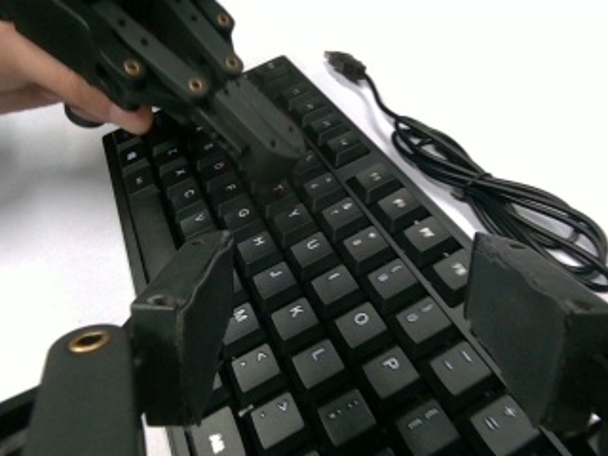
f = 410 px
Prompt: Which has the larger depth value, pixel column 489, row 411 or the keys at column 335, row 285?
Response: The keys at column 335, row 285 is deeper.

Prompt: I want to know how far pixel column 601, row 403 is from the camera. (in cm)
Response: Pixel column 601, row 403 sits about 6.4 centimeters away.

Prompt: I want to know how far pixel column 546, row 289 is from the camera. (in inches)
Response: Maybe 2.8 inches.

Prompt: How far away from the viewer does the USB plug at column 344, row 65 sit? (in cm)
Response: Depth: 27.0 centimeters.

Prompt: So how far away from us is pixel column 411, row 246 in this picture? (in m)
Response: Somewhere near 0.158 meters.

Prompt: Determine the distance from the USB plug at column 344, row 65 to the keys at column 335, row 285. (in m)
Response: Best guess: 0.174 meters.

